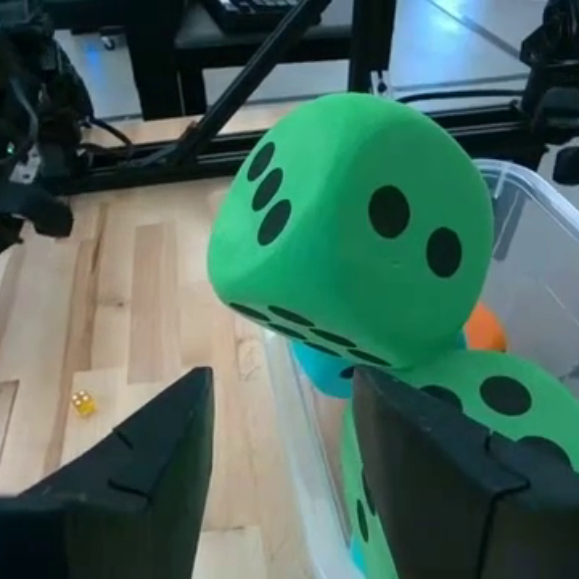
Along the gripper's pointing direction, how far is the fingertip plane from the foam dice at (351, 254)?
5.7 cm.

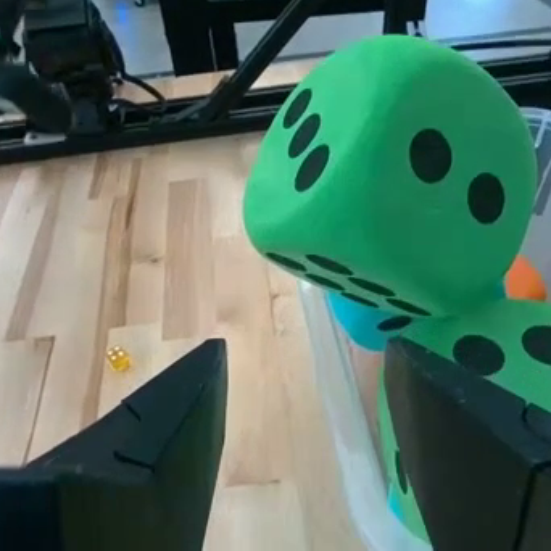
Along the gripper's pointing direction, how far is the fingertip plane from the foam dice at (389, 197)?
5.7 cm.

